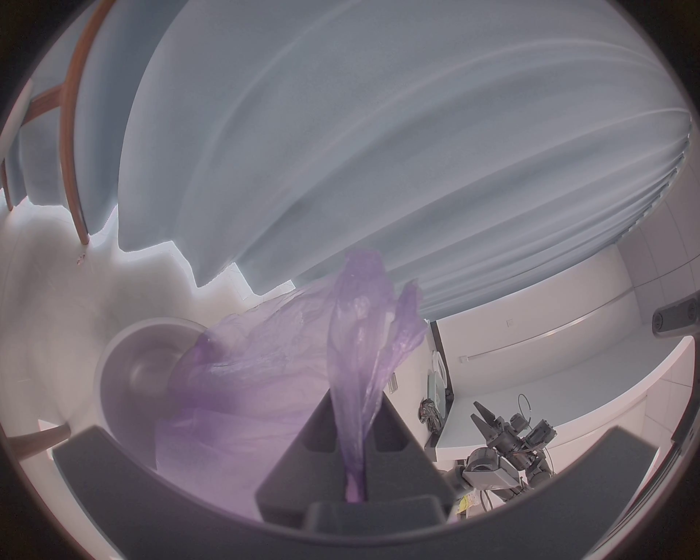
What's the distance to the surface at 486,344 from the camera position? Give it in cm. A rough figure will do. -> It's about 178 cm away.
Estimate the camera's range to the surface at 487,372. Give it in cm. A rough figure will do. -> Somewhere near 172 cm.
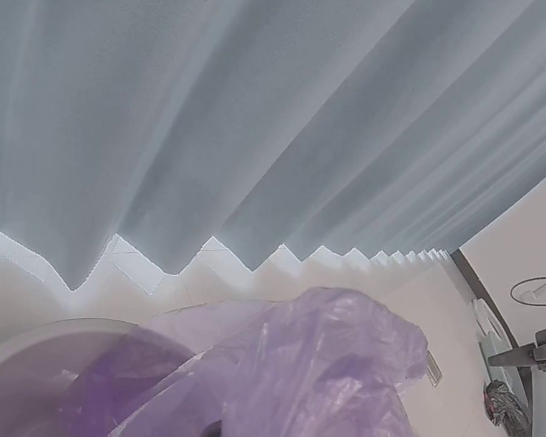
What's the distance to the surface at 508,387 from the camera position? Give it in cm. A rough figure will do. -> It's about 119 cm away.
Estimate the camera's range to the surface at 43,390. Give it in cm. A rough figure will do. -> Somewhere near 20 cm.
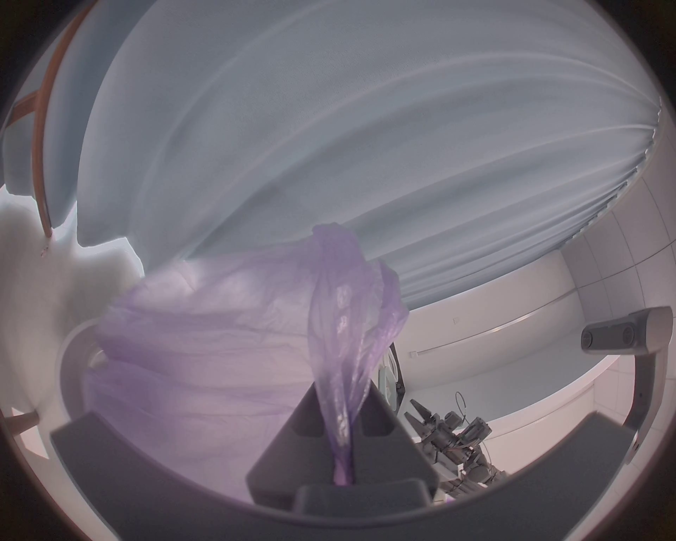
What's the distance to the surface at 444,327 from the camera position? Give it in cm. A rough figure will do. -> It's about 195 cm away.
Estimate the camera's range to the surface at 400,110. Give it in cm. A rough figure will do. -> Somewhere near 21 cm.
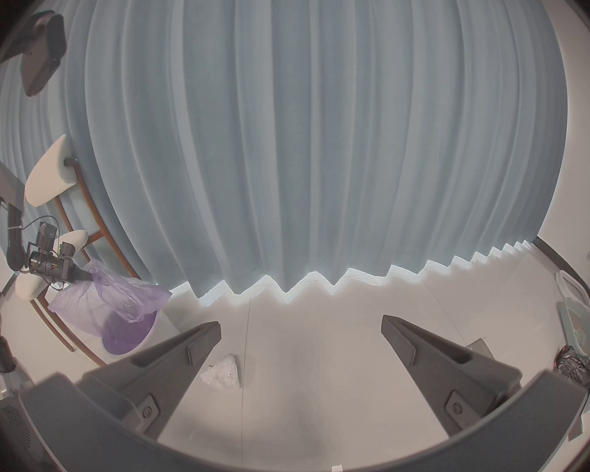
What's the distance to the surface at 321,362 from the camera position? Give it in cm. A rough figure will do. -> It's about 52 cm away.
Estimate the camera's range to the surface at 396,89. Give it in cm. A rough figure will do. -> Somewhere near 33 cm.
